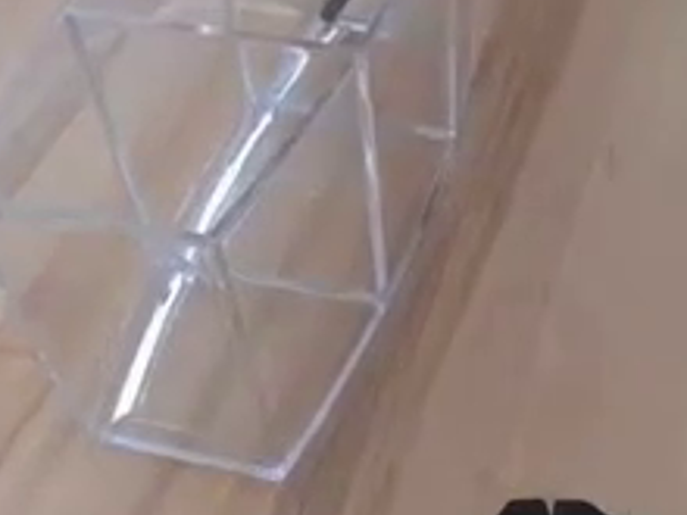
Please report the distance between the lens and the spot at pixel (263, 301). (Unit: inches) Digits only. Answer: 10.5
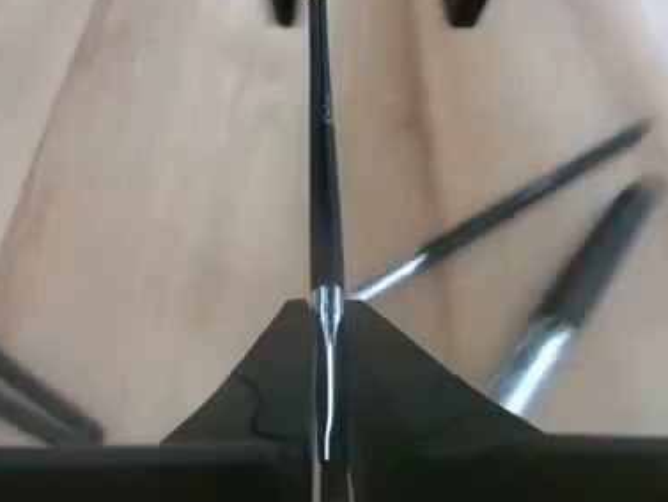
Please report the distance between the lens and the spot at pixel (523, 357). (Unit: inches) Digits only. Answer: 6.3
